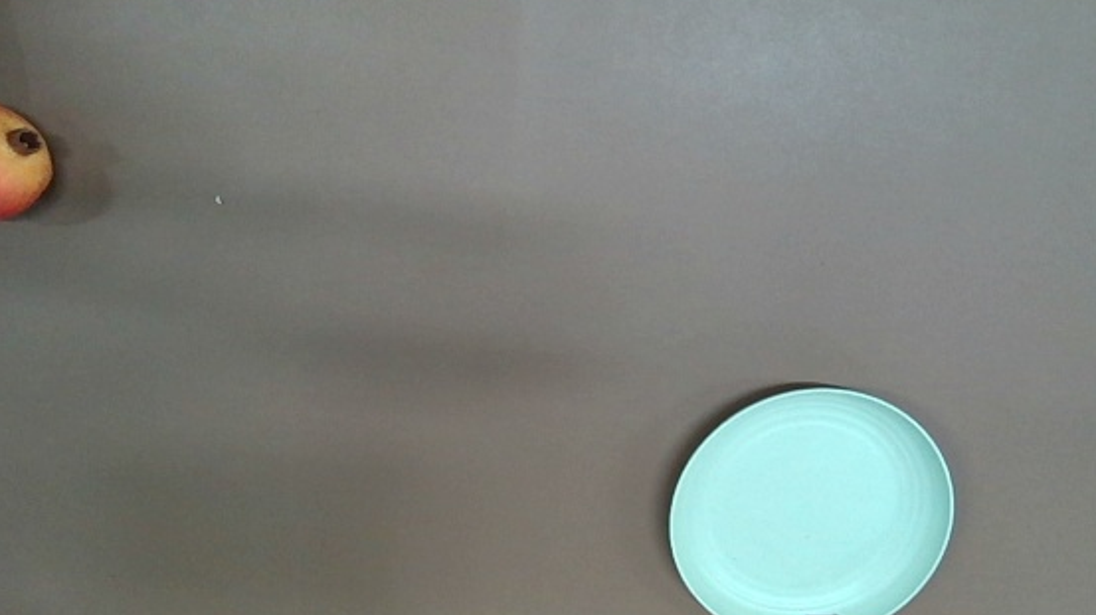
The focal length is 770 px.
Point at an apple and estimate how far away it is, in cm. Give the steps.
Position in the image: (20, 153)
Edge pixels: (22, 117), (22, 210)
Apparent span = 210 - 117 = 93 px
Physical span ~ 5.9 cm
Distance = focal length * physical span / apparent span = 770 * 5.9 / 93 = 48.8 cm
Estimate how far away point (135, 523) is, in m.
0.62
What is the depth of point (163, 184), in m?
0.54
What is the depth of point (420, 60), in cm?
51.8
